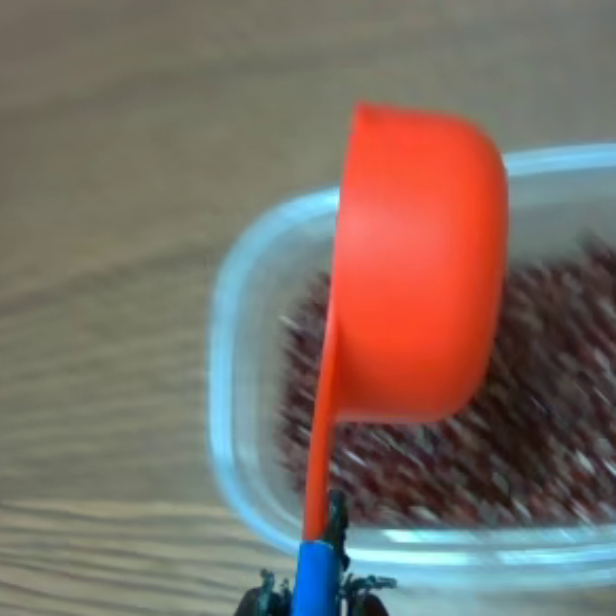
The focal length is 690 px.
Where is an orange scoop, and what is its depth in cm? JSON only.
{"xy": [420, 224], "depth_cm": 10.7}
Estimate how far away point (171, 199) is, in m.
0.328
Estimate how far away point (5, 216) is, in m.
0.360
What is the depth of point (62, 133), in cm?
35.9
